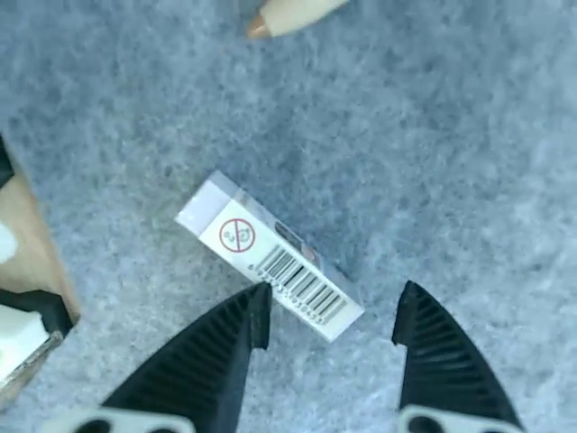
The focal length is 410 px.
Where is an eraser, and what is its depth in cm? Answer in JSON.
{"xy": [270, 257], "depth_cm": 11.4}
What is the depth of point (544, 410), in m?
0.144
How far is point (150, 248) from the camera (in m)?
0.124
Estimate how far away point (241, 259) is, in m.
0.114
